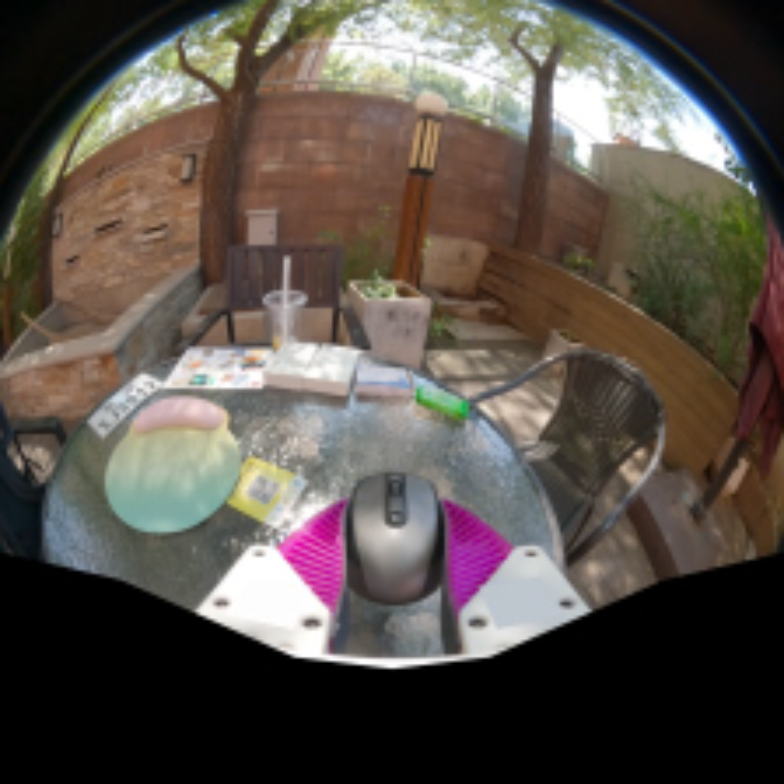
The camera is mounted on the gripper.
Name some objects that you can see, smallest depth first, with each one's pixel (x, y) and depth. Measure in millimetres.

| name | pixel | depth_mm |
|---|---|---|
| green plastic object | [166, 481] | 301 |
| yellow packet | [264, 491] | 334 |
| white book | [288, 369] | 511 |
| green plastic object | [439, 400] | 515 |
| white book | [330, 372] | 523 |
| colorful paper sheet | [201, 365] | 529 |
| white book | [372, 379] | 536 |
| clear plastic cup | [285, 313] | 566 |
| dark slatted chair | [607, 407] | 799 |
| dark slatted chair | [253, 271] | 1081 |
| white square planter | [397, 327] | 1841 |
| wooden lamp post | [414, 197] | 1899 |
| white square planter | [558, 344] | 2326 |

